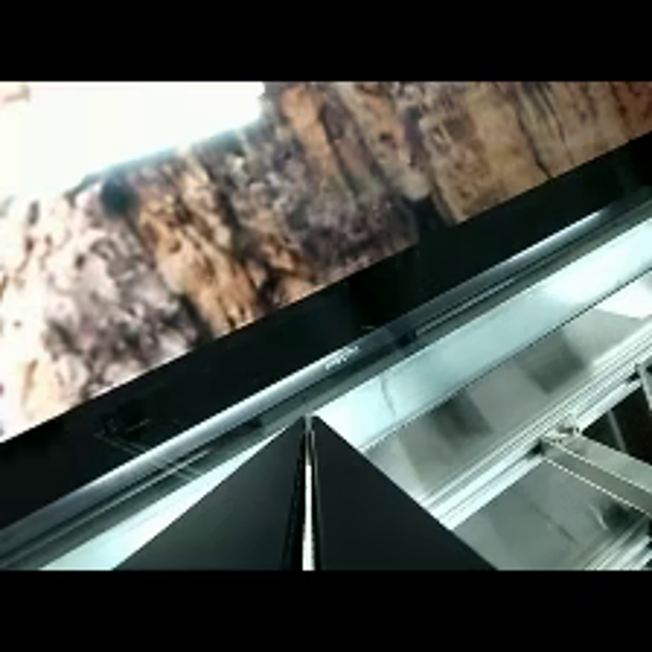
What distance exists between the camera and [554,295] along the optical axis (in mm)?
558

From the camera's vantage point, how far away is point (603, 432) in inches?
22.45

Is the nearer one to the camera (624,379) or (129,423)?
(129,423)

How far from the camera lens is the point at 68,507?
38.6 centimetres

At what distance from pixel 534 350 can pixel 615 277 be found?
11.7 centimetres

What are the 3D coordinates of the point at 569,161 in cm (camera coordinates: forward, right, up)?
(58.7, 22.3, 14.8)

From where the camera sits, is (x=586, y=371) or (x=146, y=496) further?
(x=586, y=371)

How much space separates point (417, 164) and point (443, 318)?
11.6cm

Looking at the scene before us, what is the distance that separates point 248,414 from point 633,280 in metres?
0.372

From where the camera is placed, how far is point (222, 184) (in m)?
0.443

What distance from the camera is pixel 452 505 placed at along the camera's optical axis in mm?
479

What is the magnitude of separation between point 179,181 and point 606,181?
0.388 m

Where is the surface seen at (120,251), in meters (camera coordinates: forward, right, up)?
(0.410, -0.107, 0.050)

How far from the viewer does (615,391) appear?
22.24 inches

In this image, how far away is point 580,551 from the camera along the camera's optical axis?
53.8cm

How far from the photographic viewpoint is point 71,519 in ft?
1.262

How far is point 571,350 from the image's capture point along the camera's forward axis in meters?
0.565

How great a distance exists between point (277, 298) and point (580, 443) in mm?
244

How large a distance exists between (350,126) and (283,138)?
54 mm

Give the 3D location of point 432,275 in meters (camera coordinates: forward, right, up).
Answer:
(0.520, 0.095, 0.046)
